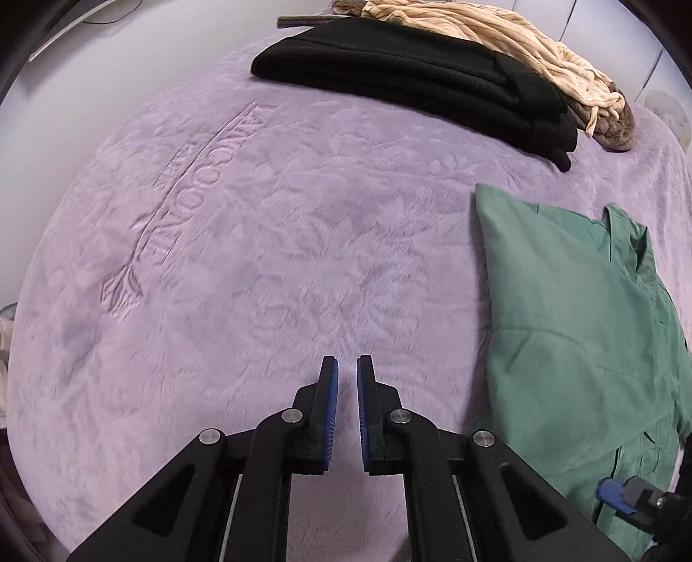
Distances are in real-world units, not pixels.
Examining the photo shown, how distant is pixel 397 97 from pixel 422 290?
237 millimetres

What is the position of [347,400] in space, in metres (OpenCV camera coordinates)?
(0.000, 0.062, 0.144)

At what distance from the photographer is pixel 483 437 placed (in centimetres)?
6.3

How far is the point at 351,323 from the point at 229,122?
0.235 m

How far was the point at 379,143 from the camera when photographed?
21.4 cm

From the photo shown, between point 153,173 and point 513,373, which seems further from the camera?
point 153,173

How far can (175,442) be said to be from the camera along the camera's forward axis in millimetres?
125

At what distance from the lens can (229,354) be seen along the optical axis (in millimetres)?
149

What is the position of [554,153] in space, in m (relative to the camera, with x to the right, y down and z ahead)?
(0.276, -0.184, 0.237)

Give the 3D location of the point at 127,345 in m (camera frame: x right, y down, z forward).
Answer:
(-0.159, 0.039, 0.141)

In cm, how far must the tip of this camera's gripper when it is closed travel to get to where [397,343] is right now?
3.9

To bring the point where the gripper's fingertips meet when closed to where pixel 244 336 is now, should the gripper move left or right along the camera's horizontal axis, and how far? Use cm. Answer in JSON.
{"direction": "left", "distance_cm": 6.3}

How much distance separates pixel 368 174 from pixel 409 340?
0.131m

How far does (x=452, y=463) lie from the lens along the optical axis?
0.062 metres

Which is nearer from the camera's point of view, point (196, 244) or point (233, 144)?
point (196, 244)

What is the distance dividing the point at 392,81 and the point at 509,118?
0.461 ft

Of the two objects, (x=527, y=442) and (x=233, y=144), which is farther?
(x=233, y=144)

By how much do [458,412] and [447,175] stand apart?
0.609 ft

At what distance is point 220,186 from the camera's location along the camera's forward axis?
18.9 cm

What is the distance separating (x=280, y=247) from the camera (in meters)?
0.173

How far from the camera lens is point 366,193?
0.190 meters

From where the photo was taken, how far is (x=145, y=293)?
0.510 ft

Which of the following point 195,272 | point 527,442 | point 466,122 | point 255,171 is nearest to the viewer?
point 527,442

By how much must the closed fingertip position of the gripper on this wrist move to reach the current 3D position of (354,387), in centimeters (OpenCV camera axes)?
(0.5, 2.0, 1.6)

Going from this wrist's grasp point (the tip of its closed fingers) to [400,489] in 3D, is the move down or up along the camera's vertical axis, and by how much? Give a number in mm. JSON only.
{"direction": "down", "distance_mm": 84}

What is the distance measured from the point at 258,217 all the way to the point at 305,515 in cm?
20.3

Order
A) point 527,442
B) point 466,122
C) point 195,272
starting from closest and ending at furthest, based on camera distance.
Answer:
point 527,442
point 195,272
point 466,122
